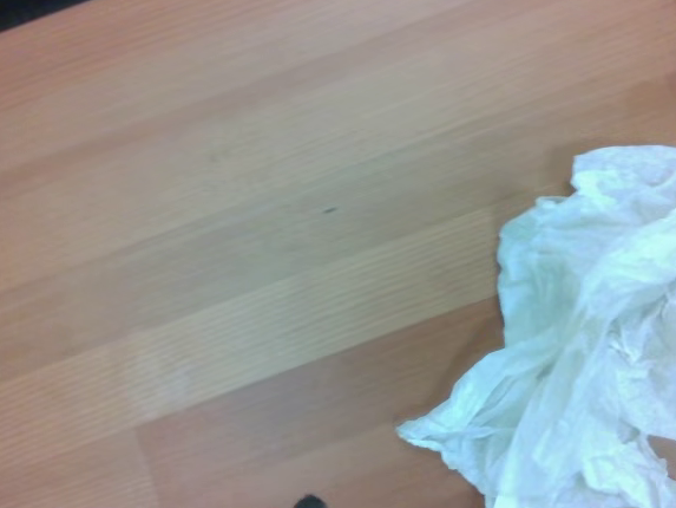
For this image, is pixel column 100, row 67 less than 9.2 in away from the camera? Write 1 for yes and 0 for no. 0
Measure pixel column 65, row 206 to pixel column 611, row 351, straight line. Give it in inches. No need to be exact. 11 in
Depth reading at pixel column 14, row 103 in inches? No need to be exact. 14 in
What depth would a depth sensor at the camera report for pixel column 564, row 96 in inches? No need to be exact. 14 in
How far from the camera would you say pixel column 611, row 351 is in inches? No need to be exact. 13 in
